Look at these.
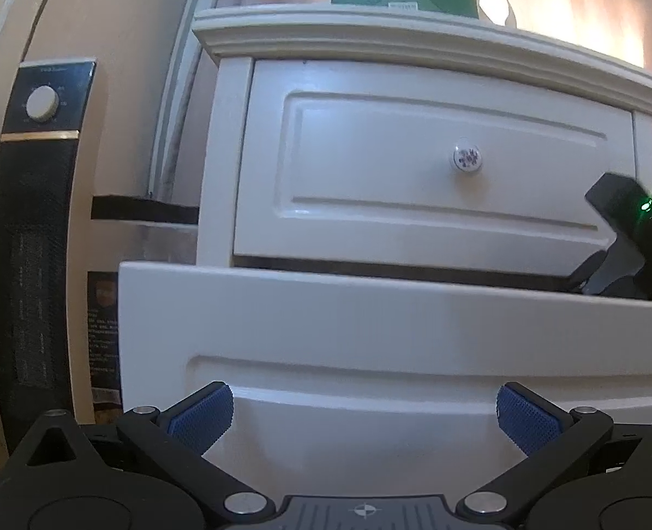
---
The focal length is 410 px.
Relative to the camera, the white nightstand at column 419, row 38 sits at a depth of 319 mm.
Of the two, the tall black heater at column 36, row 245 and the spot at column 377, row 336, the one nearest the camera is the spot at column 377, row 336.
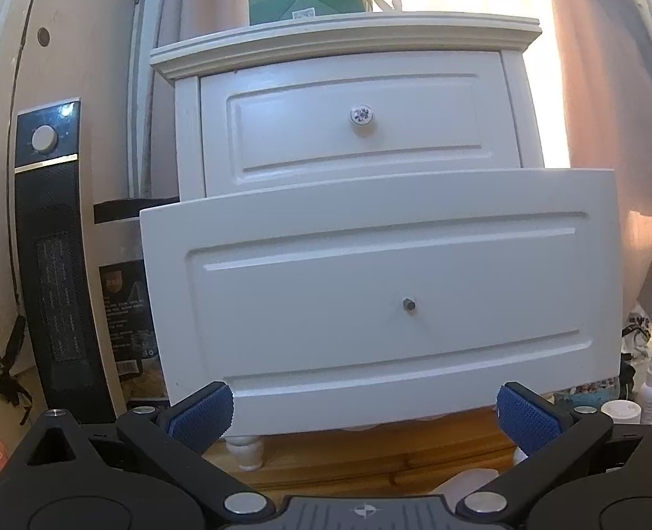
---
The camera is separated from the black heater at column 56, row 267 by 471 mm.
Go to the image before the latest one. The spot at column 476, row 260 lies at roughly 341 mm from the camera.
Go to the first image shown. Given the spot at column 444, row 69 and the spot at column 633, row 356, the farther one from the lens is the spot at column 444, row 69.
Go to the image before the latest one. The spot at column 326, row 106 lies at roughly 349 mm from the camera.
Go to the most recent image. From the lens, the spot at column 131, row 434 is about 81 mm away.
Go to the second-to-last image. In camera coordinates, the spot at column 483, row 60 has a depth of 325 mm.
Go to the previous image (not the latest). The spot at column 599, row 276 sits 271 mm from the camera.
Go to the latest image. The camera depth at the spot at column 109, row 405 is 489 mm.
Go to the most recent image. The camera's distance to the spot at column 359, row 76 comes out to 469 mm.
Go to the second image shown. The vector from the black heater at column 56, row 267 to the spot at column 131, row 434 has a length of 509 mm.
